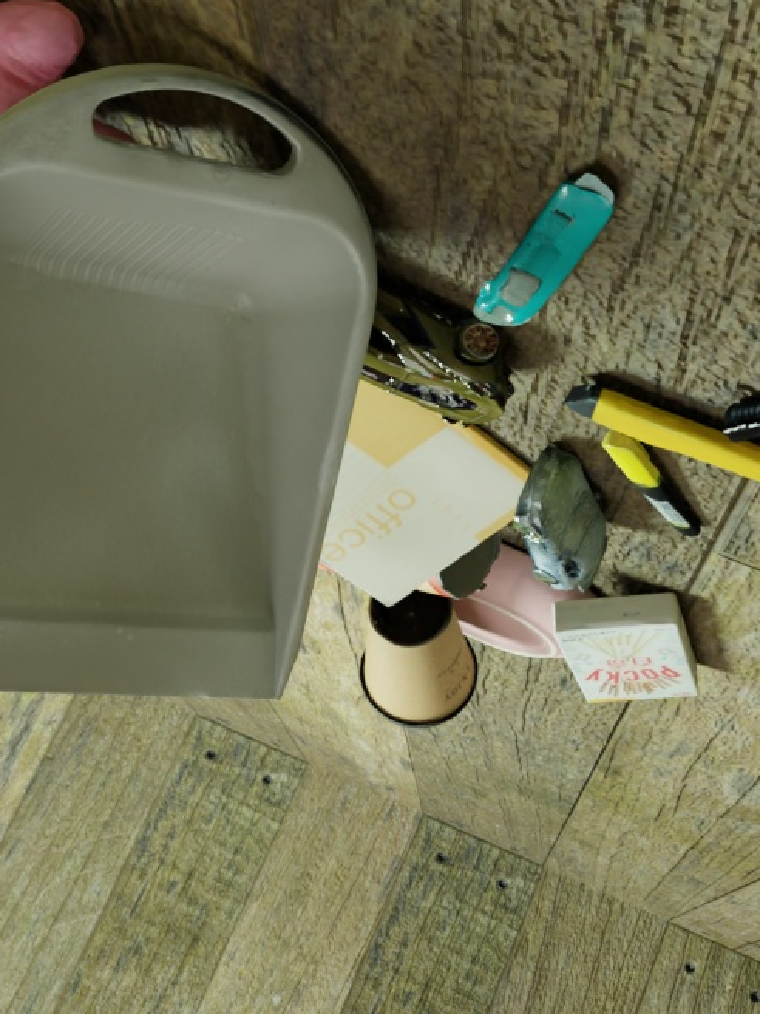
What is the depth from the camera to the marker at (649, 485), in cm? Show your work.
Opposite edges: (611, 430), (695, 536)
Actual size across the view ≈ 7.5 cm
Size in the image = √((695 - 611)² + (536 - 430)²) = 135 px
Focal length ≈ 1420 px
Distance from the camera = focal length × actual size / size in the image = 1420 × 7.5 / 135 = 78.9 cm
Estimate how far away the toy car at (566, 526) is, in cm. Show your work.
Opposite edges: (537, 457), (588, 589)
Actual size across the view ≈ 8.4 cm
Size in the image = √((588 - 537)² + (589 - 457)²) = 142 px
Distance from the camera = focal length × actual size / size in the image = 1420 × 8.4 / 142 = 84.0 cm
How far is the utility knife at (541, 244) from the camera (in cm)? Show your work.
Opposite edges: (602, 180), (492, 325)
Actual size across the view ≈ 7.9 cm
Size in the image = √((602 - 492)² + (325 - 180)²) = 182 px
Distance from the camera = focal length × actual size / size in the image = 1420 × 7.9 / 182 = 61.6 cm
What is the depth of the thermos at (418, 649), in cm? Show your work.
Opposite edges: (417, 590), (416, 726)
Actual size across the view ≈ 10.2 cm
Size in the image = √((417 - 416)² + (726 - 590)²) = 136 px
Distance from the camera = focal length × actual size / size in the image = 1420 × 10.2 / 136 = 106.5 cm
